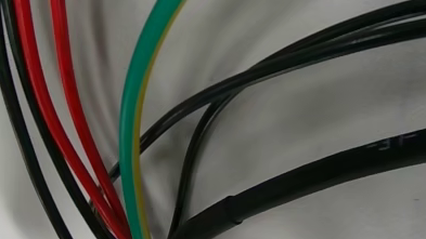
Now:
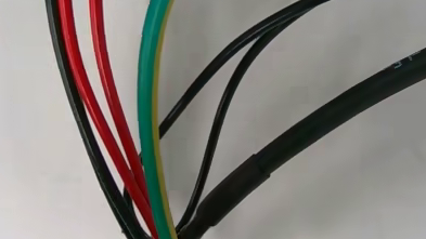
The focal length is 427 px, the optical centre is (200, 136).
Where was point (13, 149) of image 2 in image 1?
out of view
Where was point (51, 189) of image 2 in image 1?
out of view
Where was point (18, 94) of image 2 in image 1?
out of view
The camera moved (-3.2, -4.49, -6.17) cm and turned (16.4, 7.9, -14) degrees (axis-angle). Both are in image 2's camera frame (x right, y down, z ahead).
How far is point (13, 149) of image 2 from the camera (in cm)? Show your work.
Same point in image 1: out of view, so can't triangulate
Depth by eye ≈ 13.5 cm
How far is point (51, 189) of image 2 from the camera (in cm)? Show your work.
Same point in image 1: out of view, so can't triangulate
Depth by eye ≈ 13.6 cm
